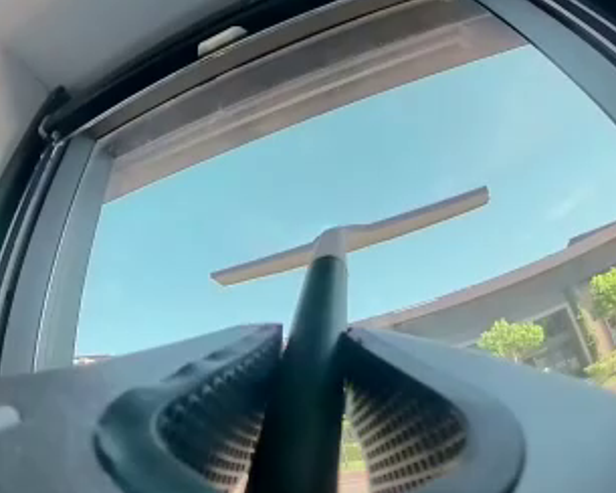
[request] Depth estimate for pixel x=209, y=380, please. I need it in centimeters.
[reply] Approximately 8 cm.
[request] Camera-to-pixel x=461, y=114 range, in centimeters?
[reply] Approximately 32 cm.
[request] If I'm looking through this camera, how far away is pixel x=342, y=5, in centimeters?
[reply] Approximately 37 cm.
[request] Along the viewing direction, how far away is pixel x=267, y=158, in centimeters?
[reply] Approximately 42 cm.
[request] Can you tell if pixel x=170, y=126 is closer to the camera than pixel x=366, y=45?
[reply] No.
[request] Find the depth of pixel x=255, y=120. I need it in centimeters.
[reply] Approximately 45 cm.
